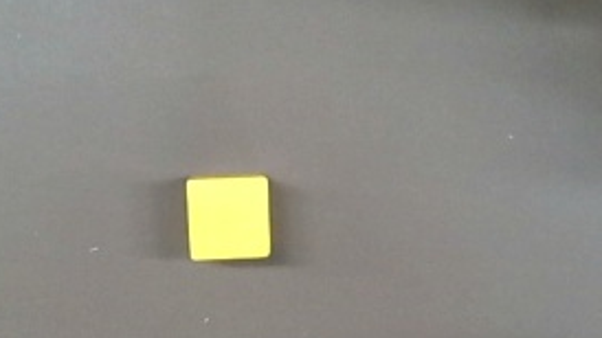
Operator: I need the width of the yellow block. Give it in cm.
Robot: 5
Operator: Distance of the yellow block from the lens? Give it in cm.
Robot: 51
